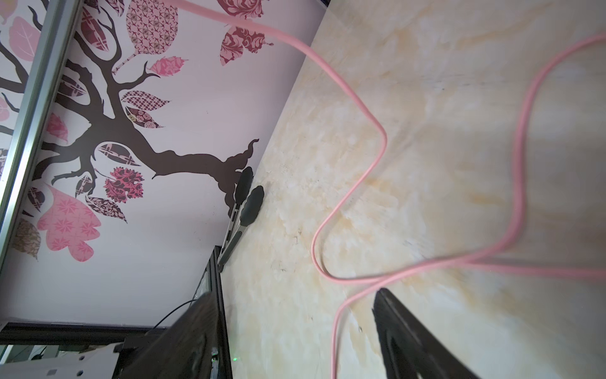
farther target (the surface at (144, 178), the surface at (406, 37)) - The surface at (144, 178)
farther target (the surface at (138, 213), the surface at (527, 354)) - The surface at (138, 213)
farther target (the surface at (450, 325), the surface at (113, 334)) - The surface at (113, 334)
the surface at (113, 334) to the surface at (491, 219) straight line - 0.850 m
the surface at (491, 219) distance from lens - 0.137 m
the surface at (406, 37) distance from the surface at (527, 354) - 0.286 m
